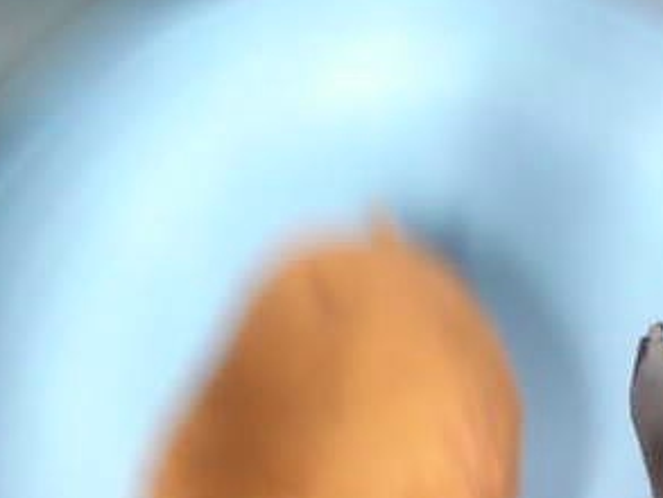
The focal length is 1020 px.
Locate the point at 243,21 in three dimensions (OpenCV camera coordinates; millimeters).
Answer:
(-19, -49, 218)

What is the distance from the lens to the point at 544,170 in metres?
0.215

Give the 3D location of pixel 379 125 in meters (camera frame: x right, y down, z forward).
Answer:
(0.010, -0.027, 0.222)

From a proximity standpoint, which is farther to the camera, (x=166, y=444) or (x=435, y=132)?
(x=435, y=132)

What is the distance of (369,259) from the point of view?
0.173 metres

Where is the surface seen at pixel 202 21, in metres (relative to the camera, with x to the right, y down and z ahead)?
(-0.028, -0.049, 0.216)

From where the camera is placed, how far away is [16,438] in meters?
0.219

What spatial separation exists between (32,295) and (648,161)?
13.3 centimetres

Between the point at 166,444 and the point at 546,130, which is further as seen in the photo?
the point at 546,130

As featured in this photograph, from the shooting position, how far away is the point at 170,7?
0.213 metres

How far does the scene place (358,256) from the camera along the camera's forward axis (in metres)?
0.174

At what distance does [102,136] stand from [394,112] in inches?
2.54

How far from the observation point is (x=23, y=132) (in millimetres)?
214

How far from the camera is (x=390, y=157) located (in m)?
0.221

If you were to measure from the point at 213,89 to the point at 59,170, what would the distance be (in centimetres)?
3.8

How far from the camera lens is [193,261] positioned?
0.735 ft

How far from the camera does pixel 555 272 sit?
21.1cm

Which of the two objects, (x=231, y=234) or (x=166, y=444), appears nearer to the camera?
(x=166, y=444)

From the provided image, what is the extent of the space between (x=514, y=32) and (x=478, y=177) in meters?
0.031

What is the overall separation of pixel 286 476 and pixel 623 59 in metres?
0.110

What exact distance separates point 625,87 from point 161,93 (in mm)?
98
